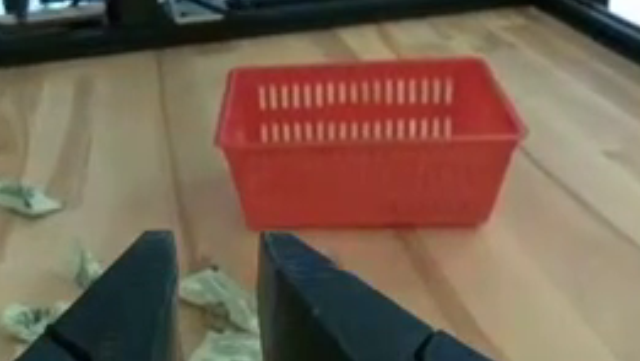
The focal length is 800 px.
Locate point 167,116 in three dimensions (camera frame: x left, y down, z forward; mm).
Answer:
(112, -47, 576)

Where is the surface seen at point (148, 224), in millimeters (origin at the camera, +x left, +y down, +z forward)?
(97, 25, 445)

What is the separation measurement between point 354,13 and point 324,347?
0.690m

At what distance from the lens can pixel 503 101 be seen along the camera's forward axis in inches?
17.45

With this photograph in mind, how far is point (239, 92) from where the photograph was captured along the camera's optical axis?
481mm

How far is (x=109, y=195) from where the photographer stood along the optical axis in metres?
0.474

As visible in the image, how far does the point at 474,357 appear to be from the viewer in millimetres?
76

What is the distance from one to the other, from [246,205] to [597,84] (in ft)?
0.993

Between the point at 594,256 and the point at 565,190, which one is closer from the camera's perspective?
the point at 594,256

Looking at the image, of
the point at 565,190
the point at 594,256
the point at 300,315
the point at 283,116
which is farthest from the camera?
the point at 283,116

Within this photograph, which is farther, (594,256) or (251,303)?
(594,256)

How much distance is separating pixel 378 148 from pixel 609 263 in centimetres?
11.8

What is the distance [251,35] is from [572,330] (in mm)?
443

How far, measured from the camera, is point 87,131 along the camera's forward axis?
0.557 meters

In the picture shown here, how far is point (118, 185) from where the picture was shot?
48.4cm

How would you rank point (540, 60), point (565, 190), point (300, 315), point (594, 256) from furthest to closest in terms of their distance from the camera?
1. point (540, 60)
2. point (565, 190)
3. point (594, 256)
4. point (300, 315)

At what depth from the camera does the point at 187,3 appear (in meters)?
0.741

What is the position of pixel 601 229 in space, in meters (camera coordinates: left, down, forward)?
(-0.137, 0.024, 0.436)

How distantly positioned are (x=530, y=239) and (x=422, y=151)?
73mm

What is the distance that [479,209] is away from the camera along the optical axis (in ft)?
1.408

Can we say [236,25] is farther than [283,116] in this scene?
Yes

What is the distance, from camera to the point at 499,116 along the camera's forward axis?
0.449m

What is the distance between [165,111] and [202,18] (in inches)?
6.67
